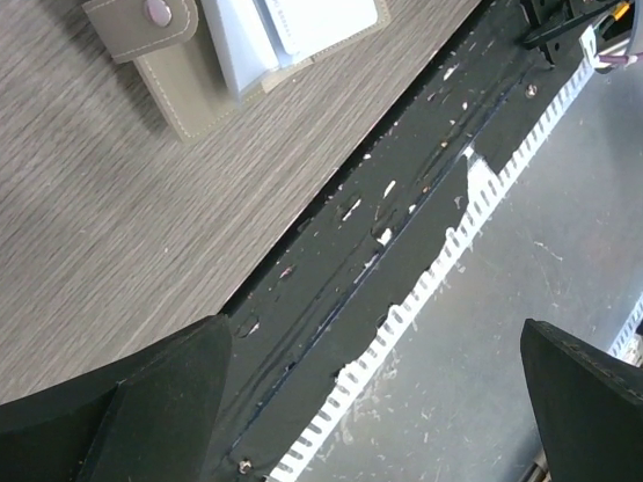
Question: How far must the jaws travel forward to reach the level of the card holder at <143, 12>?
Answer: 89 millimetres in the pointing direction.

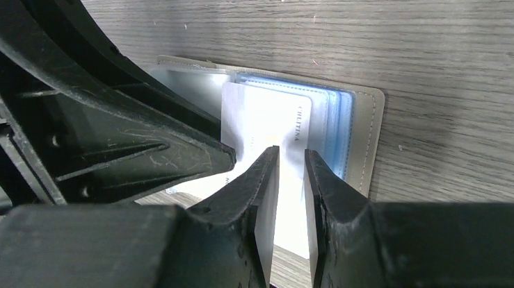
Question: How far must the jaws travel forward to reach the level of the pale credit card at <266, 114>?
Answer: 24 millimetres in the pointing direction.

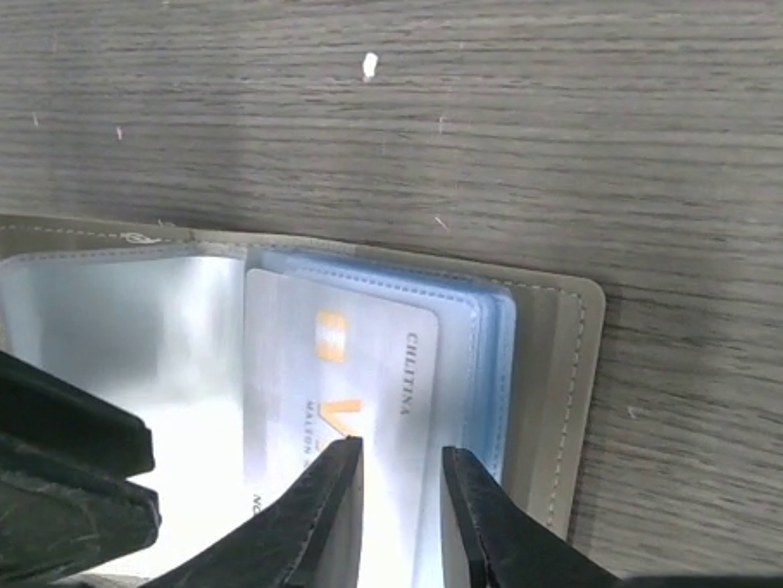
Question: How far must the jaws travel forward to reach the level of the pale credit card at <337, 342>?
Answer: 27 millimetres in the pointing direction.

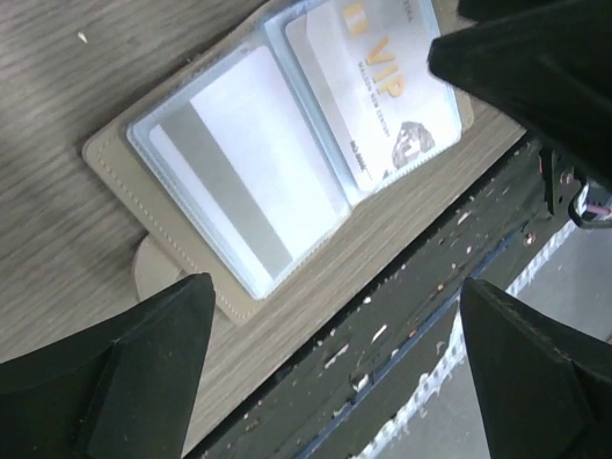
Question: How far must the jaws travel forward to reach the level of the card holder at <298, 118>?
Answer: 76 millimetres in the pointing direction.

